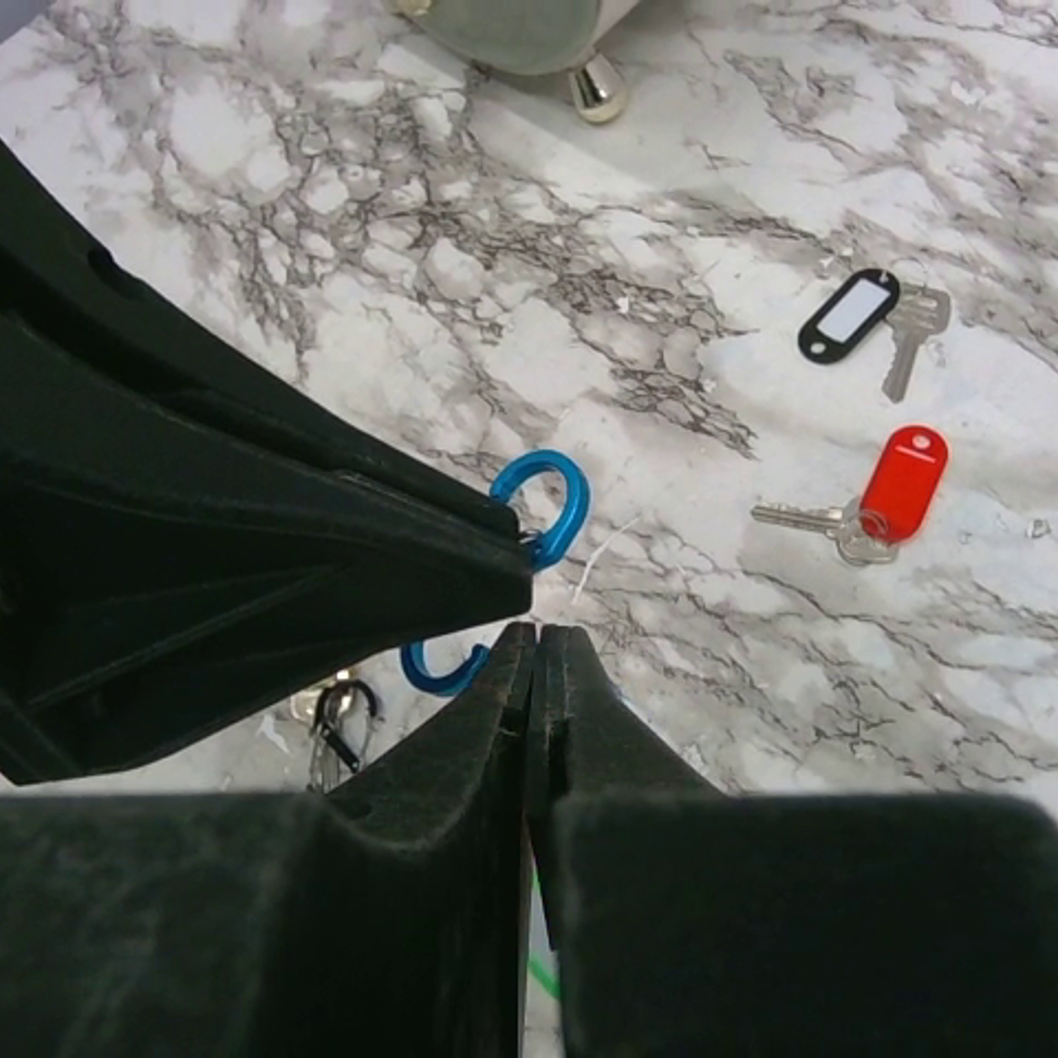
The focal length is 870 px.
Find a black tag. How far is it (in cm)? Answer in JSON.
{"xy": [869, 296], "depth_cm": 34.5}
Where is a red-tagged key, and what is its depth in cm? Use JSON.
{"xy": [913, 461], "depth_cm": 31.7}
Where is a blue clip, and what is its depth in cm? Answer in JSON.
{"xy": [549, 545], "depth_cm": 15.9}
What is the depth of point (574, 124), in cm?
41.9
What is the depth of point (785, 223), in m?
0.372
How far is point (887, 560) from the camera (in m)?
0.306
